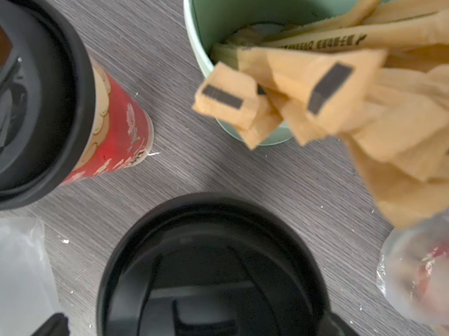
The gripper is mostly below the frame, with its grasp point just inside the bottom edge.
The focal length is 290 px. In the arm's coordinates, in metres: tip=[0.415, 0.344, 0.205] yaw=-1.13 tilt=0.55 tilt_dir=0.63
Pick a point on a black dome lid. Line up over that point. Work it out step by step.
Black dome lid: at (210, 304)
Where the gripper would land: (201, 324)
Gap right in the picture ≈ 0.003 m
Gap up in the picture ≈ 0.005 m
Picture right, in the arm's axes = (cos(yaw), sin(yaw)) = (cos(-1.13), sin(-1.13)) = (0.427, -0.904)
Picture up, in the arm's axes = (-sin(yaw), cos(yaw)) = (0.904, 0.427)
Move = gap right * picture right + gap up * picture up = 0.003 * (0.427, -0.904) + 0.005 * (0.904, 0.427) = (0.006, -0.001) m
Target = tip + move = (0.415, 0.344) + (0.006, -0.001) = (0.421, 0.343) m
Distance to move = sqrt(0.006^2 + (-0.001)^2) = 0.006 m
Lined up to begin with (within 0.02 m)? 0.006 < 0.02, so yes
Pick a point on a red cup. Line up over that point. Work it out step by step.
Red cup: at (112, 131)
Where the gripper would land: (201, 324)
Gap right in the picture ≈ -0.053 m
Gap up in the picture ≈ 0.068 m
Picture right, in the arm's axes = (cos(yaw), sin(yaw)) = (cos(-1.13), sin(-1.13)) = (0.427, -0.904)
Picture up, in the arm's axes = (-sin(yaw), cos(yaw)) = (0.904, 0.427)
Move = gap right * picture right + gap up * picture up = -0.053 * (0.427, -0.904) + 0.068 * (0.904, 0.427) = (0.039, 0.077) m
Target = tip + move = (0.415, 0.344) + (0.039, 0.077) = (0.454, 0.421) m
Distance to move = sqrt(0.039^2 + 0.077^2) = 0.086 m
Lined up to begin with (within 0.02 m)? 0.086 >= 0.02, so no
